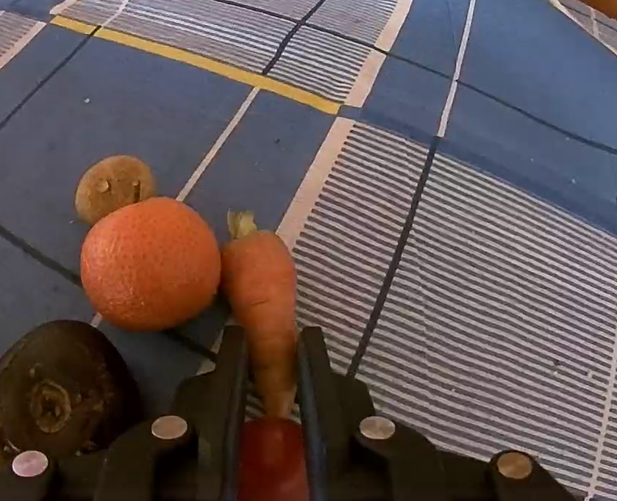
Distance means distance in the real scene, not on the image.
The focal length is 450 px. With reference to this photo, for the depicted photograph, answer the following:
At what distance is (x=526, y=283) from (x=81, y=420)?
5.75 inches

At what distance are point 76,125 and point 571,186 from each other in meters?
0.21

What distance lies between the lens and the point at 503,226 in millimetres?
158

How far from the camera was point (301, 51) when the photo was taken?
192mm

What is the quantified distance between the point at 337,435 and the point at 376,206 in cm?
9.5

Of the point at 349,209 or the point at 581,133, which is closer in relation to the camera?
the point at 349,209

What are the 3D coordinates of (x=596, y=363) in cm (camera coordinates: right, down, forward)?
(10.4, 4.2, 13.6)

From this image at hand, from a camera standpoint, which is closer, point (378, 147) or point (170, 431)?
point (170, 431)

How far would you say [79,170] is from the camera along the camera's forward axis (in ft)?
0.50

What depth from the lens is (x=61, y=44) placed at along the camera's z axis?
0.18 m

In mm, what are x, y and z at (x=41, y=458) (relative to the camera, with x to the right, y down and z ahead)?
(-46, 38, 63)

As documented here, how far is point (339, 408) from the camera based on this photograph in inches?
3.35

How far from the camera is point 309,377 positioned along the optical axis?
95 mm

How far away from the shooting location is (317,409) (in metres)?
0.08

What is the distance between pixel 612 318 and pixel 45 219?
213 mm

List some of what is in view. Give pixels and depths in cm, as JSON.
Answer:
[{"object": "tan fruit", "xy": [115, 186], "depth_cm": 12.9}, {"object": "carrot", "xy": [263, 295], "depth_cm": 12.0}, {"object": "dark round fruit", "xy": [60, 390], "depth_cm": 9.6}]

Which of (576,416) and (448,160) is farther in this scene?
(448,160)

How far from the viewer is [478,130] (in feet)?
0.59
